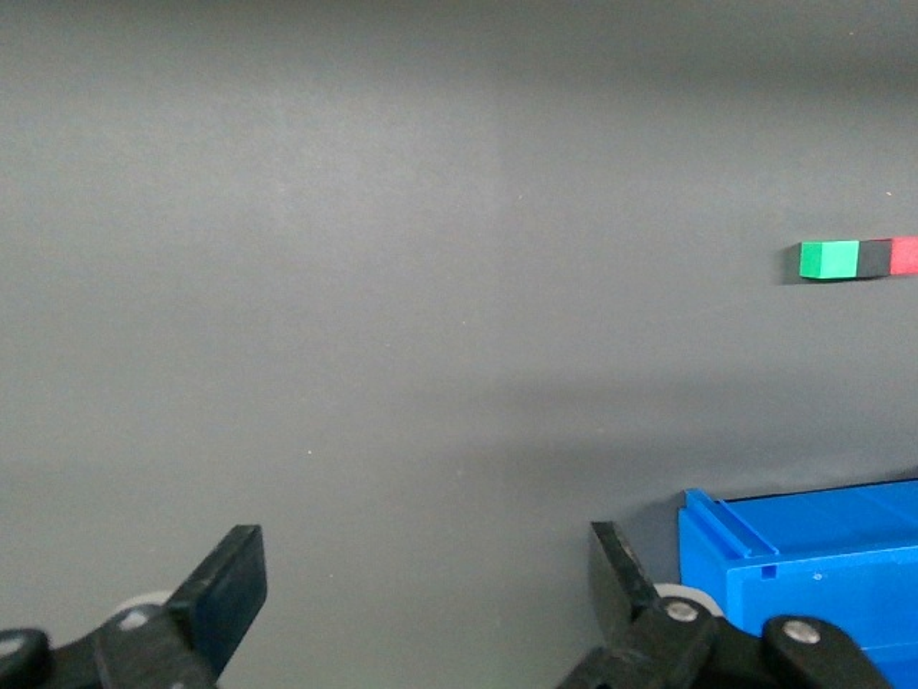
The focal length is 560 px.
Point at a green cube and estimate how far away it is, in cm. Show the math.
Position in the image: (824, 259)
Opposite edges: (829, 241), (829, 279)
Span in the image = 279 - 241 = 38 px
Real span ≈ 3.6 cm
Distance = focal length · real span / span in the image = 560 · 3.6 / 38 = 53.1 cm
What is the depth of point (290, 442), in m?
0.58
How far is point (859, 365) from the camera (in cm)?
58.5
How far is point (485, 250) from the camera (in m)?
0.55
